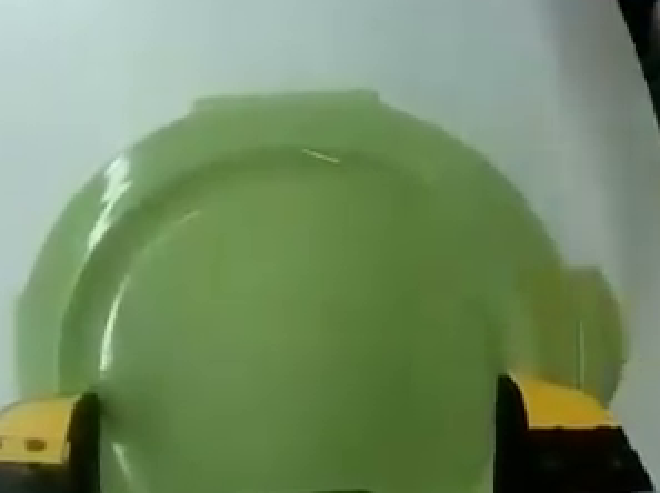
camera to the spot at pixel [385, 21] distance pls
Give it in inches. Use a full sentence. The depth of the spot at pixel [385, 21] is 8.4 inches.
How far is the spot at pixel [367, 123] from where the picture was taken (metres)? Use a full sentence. The spot at pixel [367, 123] sits 0.124 metres from the camera.
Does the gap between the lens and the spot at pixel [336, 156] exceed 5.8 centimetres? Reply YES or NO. YES
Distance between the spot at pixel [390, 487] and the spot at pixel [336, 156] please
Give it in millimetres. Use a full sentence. In the real scene, the spot at pixel [390, 487] and the spot at pixel [336, 156] are separated by 92 millimetres, point to point.
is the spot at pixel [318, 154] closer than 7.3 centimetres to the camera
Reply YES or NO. NO
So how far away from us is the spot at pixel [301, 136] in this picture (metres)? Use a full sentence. The camera is separated from the spot at pixel [301, 136] by 0.123 metres.
